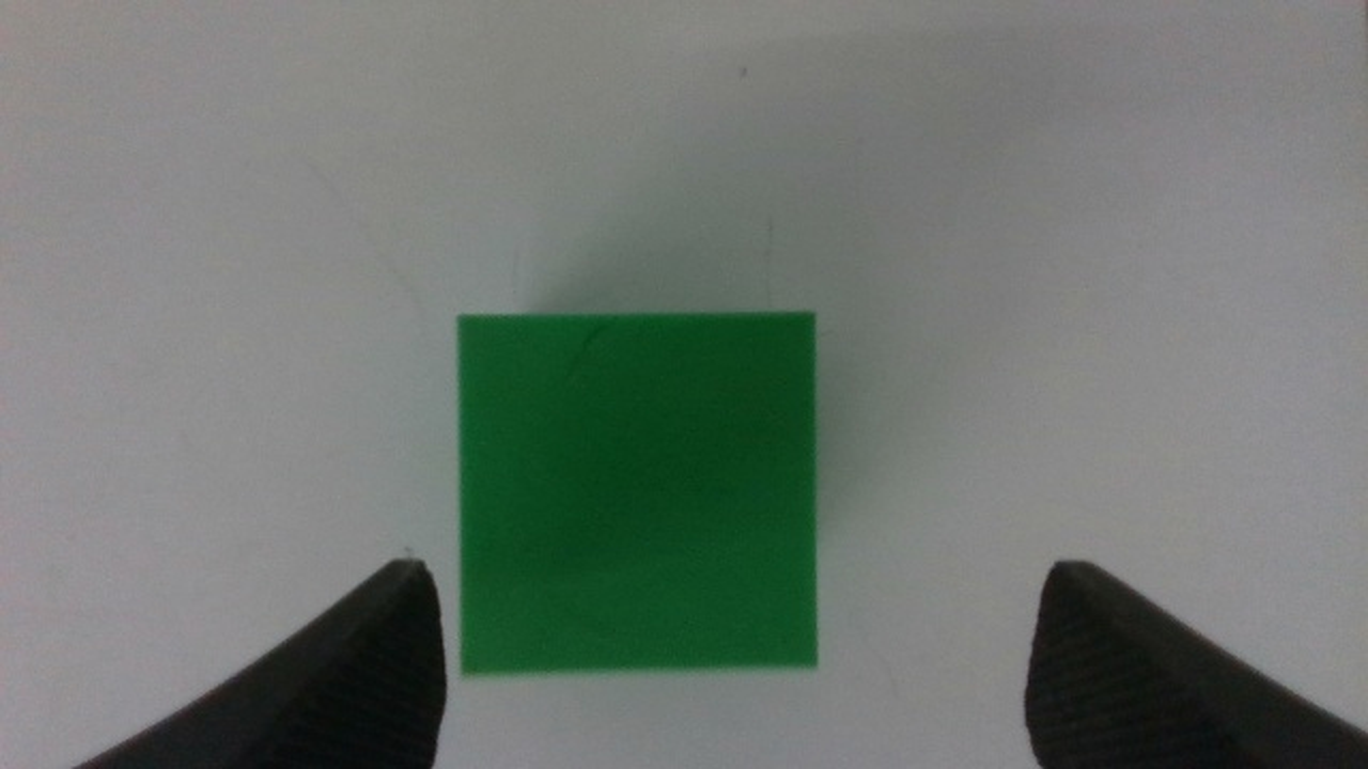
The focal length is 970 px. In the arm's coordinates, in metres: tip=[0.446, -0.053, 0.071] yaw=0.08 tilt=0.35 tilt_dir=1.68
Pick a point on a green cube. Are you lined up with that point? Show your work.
Green cube: pixel (638, 458)
Going straight down, the gripper lands at: (732, 602)
Offset right in the image: about -0.013 m
Offset up in the image: about 0.020 m
Image right, in the arm's axes = (cos(yaw), sin(yaw)) = (cos(0.08), sin(0.08)) = (0.997, 0.080)
Image up, in the arm's axes = (-sin(yaw), cos(yaw)) = (-0.080, 0.997)
Move = offset right * image right + offset up * image up = -0.013 * (0.997, 0.080) + 0.020 * (-0.080, 0.997) = (-0.015, 0.019) m
Goal = tip + move = (0.446, -0.053) + (-0.015, 0.019) = (0.431, -0.034) m
Length of the move = sqrt((-0.015)^2 + 0.019^2) = 0.024 m
Lined up (within 0.02 m)? 0.024 >= 0.02, so no
